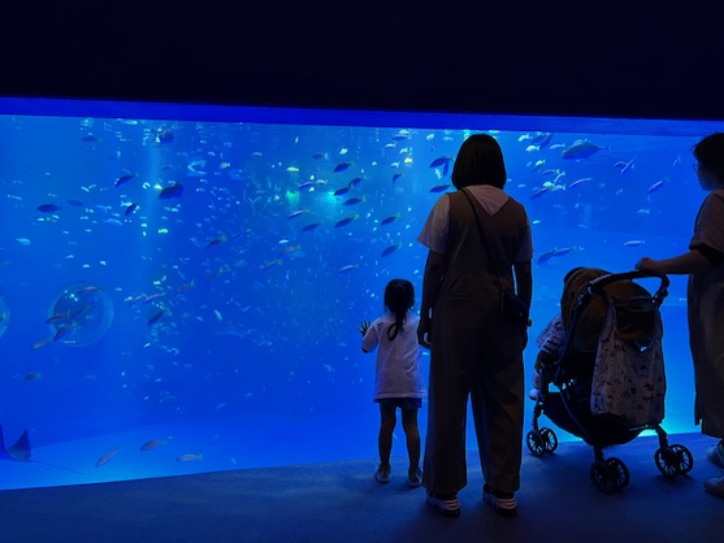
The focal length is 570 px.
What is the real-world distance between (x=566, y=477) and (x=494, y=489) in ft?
2.40

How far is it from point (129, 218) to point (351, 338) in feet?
26.2

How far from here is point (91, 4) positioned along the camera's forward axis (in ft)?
9.09

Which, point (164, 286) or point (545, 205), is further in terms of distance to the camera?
point (164, 286)

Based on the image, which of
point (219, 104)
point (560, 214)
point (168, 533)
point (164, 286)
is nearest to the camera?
point (168, 533)

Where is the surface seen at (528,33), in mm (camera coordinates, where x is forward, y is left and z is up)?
(3064, -914, 1309)

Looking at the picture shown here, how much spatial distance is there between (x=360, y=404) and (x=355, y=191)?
5.89m

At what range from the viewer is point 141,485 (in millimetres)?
3147

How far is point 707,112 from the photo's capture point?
3136 mm

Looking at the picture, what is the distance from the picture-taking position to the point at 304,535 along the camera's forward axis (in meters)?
2.34

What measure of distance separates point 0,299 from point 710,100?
15042 millimetres

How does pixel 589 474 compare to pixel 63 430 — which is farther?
pixel 63 430

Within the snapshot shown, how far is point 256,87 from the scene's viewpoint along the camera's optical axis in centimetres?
286

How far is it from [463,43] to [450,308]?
4.86 feet

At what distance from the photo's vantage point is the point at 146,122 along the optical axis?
1678cm

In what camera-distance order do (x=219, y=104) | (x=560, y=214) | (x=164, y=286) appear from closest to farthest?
1. (x=219, y=104)
2. (x=560, y=214)
3. (x=164, y=286)

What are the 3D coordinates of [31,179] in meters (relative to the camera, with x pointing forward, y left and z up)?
(15.84, 9.01, 2.51)

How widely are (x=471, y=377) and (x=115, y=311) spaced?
54.5 ft

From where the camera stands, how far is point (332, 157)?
16088 millimetres

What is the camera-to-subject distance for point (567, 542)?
87.9 inches

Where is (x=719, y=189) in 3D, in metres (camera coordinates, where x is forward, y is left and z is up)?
(2.79, -1.80, 0.42)

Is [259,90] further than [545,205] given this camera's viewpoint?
No

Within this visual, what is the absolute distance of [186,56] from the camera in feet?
9.26
